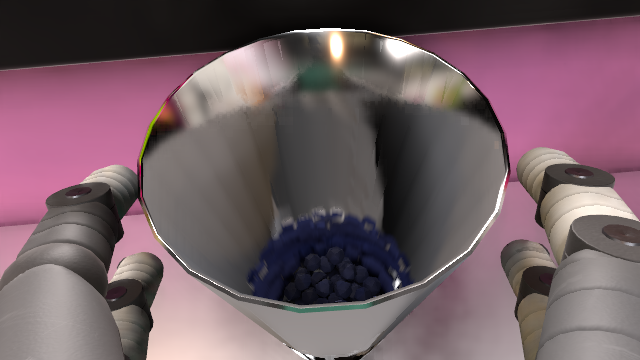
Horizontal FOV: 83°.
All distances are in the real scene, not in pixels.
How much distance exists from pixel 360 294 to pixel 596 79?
0.185 m

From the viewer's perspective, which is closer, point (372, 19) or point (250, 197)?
point (372, 19)

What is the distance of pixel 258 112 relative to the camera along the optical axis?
14.6cm

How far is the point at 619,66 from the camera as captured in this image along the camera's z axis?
0.663 feet

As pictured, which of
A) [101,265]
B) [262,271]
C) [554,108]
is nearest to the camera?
[101,265]

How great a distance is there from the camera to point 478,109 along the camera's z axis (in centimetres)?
10.8

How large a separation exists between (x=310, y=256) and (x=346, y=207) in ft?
0.162

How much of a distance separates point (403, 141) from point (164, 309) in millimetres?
192

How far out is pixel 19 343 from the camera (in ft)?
0.171

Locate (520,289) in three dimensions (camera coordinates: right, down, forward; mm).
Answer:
(66, 36, 119)

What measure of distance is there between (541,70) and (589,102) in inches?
1.99

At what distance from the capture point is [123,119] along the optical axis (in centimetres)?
20.7

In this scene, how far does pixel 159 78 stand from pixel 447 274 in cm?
16.9

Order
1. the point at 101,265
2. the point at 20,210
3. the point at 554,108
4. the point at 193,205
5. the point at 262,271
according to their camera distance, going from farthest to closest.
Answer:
1. the point at 20,210
2. the point at 554,108
3. the point at 262,271
4. the point at 193,205
5. the point at 101,265

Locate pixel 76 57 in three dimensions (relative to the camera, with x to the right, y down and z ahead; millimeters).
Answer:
(-94, -47, 141)

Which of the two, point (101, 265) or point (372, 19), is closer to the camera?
point (101, 265)

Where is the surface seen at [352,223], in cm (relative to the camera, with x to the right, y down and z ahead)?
(1.9, 2.6, 21.4)

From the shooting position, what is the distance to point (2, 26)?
0.129 metres

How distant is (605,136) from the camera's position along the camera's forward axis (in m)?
0.251

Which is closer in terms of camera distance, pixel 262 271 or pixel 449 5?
pixel 449 5

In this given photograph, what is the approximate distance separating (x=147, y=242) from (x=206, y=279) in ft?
0.723

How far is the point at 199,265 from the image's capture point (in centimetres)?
10.3

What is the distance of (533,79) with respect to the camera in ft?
0.673
